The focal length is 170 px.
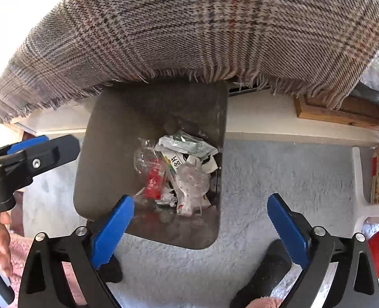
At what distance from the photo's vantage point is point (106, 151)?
0.241 meters

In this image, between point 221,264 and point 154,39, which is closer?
point 154,39

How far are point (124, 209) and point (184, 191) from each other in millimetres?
241

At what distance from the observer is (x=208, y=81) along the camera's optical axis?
183 mm

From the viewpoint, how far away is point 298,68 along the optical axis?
0.122m

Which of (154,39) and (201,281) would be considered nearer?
(154,39)

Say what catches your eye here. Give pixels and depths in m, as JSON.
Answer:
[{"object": "plaid woven cloth", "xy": [200, 25], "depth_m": 0.104}, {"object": "dark grey trash bin", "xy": [112, 145], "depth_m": 0.252}]

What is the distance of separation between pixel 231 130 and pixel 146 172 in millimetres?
203

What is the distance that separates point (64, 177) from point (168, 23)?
2.008 feet

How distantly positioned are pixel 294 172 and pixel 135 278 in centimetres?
49.6

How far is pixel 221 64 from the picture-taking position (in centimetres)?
15.0

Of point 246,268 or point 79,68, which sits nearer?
point 79,68

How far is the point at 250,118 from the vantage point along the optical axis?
1.141 feet

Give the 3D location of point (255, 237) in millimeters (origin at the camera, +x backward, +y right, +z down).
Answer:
(-327, 145, 190)

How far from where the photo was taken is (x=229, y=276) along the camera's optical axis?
312 millimetres

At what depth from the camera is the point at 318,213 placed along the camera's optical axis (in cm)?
30.1

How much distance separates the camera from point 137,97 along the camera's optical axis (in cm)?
23.8

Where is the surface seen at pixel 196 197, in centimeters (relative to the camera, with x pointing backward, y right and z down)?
(-31.8, 1.3, 8.3)
